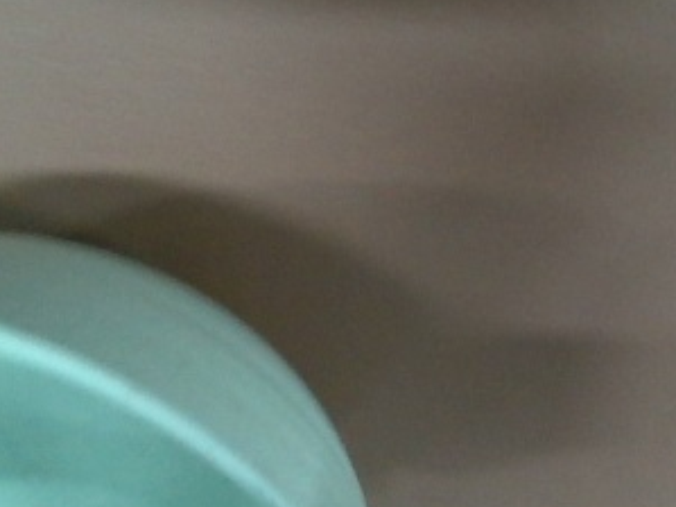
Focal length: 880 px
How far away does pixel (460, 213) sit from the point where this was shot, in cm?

I'd estimate 17.0 centimeters.

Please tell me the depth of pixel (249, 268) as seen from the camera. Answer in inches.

It's about 7.1 inches away.

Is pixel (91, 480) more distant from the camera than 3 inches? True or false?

True.

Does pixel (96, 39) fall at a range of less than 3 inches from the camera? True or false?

False.

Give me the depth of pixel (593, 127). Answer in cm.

Pixel (593, 127) sits about 15.9 centimeters away.

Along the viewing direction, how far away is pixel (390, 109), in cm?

I'd estimate 16.1 centimeters.

